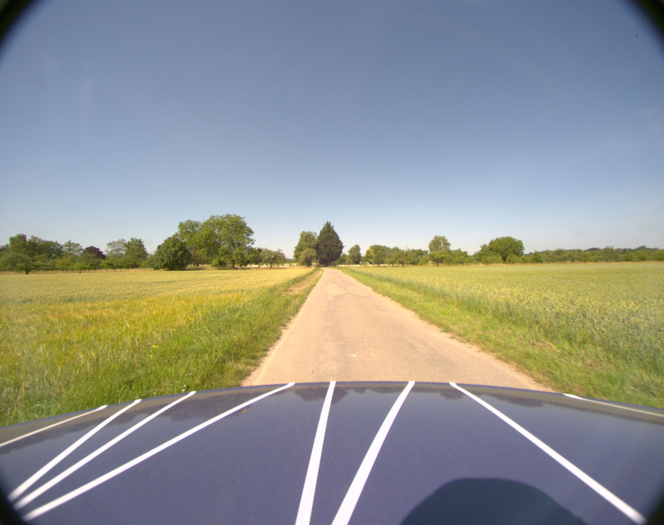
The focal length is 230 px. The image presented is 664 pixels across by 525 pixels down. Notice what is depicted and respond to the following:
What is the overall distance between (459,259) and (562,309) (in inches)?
2655

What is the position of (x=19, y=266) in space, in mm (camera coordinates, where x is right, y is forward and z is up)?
(-66087, 49130, -393)

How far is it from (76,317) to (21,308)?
6.14 meters

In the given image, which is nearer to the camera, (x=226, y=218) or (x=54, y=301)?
(x=54, y=301)

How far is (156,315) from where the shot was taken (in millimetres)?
6882

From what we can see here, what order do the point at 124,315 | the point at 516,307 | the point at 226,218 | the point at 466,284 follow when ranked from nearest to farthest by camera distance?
the point at 516,307, the point at 124,315, the point at 466,284, the point at 226,218

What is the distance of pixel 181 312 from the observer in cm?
728

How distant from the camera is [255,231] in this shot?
212ft

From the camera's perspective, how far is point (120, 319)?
23.6 feet

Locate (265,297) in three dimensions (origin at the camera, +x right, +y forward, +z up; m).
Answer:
(-2.99, 10.28, -1.43)

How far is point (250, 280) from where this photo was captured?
2070cm

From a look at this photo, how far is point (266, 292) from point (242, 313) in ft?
12.9

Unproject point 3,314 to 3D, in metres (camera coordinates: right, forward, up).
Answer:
(-12.90, 9.11, -1.92)

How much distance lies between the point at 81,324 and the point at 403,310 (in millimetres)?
9641

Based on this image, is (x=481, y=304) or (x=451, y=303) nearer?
(x=481, y=304)

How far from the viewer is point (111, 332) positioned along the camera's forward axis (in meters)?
5.69

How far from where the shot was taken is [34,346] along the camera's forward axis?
4.67 metres

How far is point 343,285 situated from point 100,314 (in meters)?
12.6

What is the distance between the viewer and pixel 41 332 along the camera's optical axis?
241 inches

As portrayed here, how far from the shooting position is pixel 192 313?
6.47m

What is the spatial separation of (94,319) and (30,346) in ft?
5.45

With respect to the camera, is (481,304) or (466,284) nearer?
(481,304)

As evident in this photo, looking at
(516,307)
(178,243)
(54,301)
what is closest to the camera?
(516,307)
